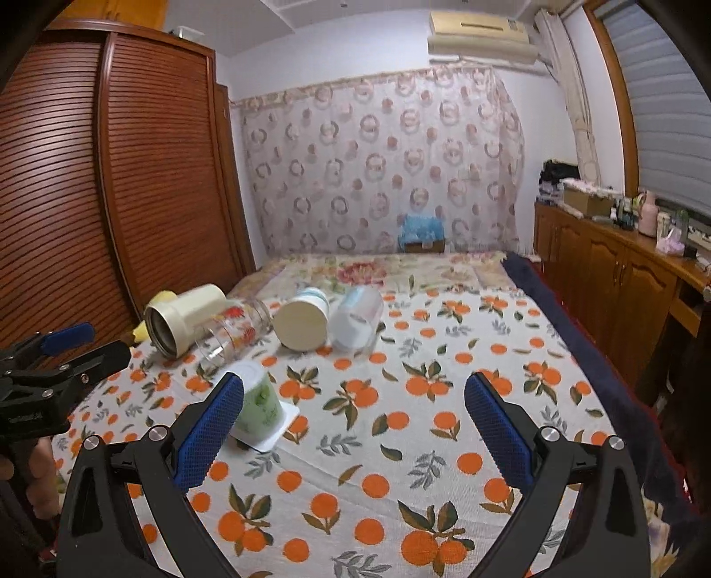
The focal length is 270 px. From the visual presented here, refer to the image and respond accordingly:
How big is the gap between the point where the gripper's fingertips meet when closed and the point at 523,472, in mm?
89

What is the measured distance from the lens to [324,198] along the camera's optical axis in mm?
2144

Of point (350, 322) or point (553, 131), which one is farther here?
point (553, 131)

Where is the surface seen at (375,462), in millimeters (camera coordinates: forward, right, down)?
(192, 17, 131)

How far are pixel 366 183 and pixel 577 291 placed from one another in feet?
5.64

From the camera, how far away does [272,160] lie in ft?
6.75

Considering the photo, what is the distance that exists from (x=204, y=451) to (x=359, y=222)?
2227 millimetres

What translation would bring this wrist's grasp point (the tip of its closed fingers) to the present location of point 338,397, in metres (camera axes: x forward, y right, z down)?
(0.138, -0.017, 0.063)

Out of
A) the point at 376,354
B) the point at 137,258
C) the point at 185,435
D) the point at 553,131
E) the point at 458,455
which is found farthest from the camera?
the point at 553,131

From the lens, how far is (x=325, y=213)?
86.64 inches

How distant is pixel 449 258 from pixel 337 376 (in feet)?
4.14

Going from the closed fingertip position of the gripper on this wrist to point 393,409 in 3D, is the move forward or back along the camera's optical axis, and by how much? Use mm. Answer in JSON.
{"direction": "forward", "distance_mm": 113}

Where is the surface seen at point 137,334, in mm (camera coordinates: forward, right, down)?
(541, -562, 90)

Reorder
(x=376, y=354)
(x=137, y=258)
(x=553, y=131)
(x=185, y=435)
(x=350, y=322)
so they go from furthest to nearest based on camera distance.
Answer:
(x=553, y=131), (x=137, y=258), (x=350, y=322), (x=376, y=354), (x=185, y=435)

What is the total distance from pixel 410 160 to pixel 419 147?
124 mm

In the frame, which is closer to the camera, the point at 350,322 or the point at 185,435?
the point at 185,435

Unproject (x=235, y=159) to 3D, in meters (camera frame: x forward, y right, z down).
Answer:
(1.984, -1.026, -1.206)

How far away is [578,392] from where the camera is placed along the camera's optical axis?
0.20 m

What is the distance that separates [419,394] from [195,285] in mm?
1171

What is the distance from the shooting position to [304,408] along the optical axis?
0.843ft

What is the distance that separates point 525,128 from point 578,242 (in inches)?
41.44

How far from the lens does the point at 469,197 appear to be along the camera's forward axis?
1.90m

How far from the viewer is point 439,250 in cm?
192.3

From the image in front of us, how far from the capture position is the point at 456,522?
13.2 cm

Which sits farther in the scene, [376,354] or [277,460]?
[376,354]

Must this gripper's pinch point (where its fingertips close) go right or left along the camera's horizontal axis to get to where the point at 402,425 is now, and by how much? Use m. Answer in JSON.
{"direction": "right", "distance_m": 0.042}

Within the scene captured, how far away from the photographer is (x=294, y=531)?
14.0 centimetres
